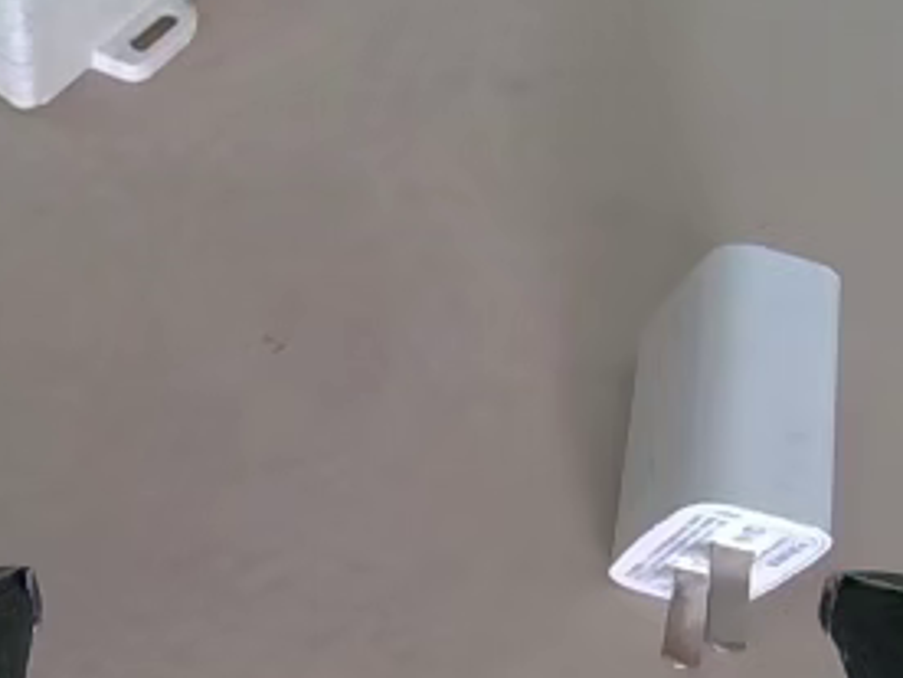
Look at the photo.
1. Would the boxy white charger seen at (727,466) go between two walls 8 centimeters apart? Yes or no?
yes
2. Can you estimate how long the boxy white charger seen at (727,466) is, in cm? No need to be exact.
It comes to about 7 centimeters.
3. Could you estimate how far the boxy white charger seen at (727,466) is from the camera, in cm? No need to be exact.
The camera is 20 centimeters from the boxy white charger seen at (727,466).
